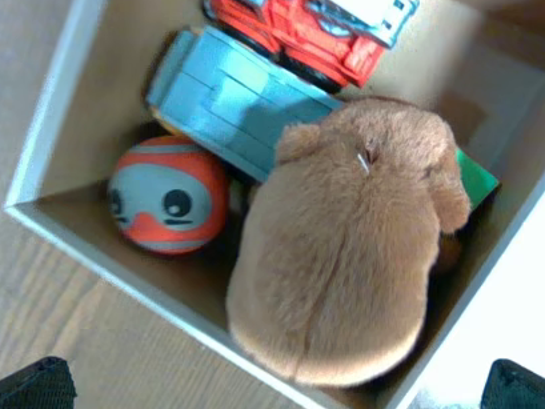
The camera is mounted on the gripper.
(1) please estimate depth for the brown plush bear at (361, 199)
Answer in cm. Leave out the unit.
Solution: 13.3
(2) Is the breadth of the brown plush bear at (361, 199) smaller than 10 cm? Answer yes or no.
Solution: yes
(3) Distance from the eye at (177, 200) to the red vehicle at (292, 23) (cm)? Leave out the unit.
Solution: 9.1
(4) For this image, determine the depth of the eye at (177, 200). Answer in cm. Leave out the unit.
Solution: 19.8
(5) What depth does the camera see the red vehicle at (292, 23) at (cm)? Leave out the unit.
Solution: 18.0
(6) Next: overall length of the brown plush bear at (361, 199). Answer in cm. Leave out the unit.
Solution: 10.3
